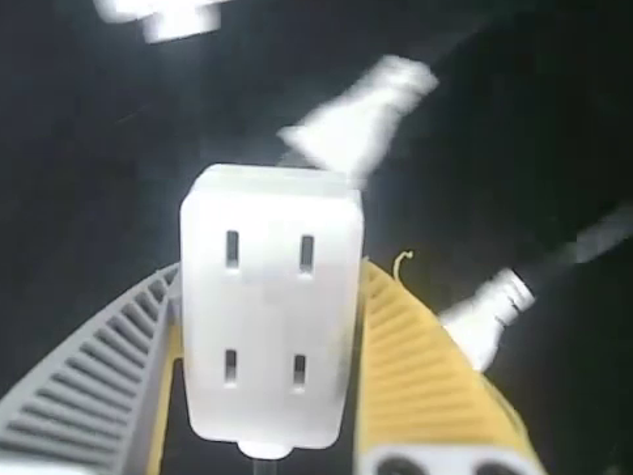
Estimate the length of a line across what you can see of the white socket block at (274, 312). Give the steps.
Real size ≈ 3.3 cm
Edge pixels: (183, 307), (354, 317)
Apparent size = sqrt((354 - 183)^2 + (317 - 307)^2) = 171 px
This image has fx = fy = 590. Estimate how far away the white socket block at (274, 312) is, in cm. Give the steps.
Depth = focal length * real size / apparent size = 590 * 3.3 / 171 = 11.4 cm
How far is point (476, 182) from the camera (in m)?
0.178
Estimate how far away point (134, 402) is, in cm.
8.8
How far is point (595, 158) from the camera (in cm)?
17.5
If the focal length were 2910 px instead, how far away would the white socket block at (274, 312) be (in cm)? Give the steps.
Depth = focal length * real size / apparent size = 2910 * 3.3 / 171 = 56.2 cm
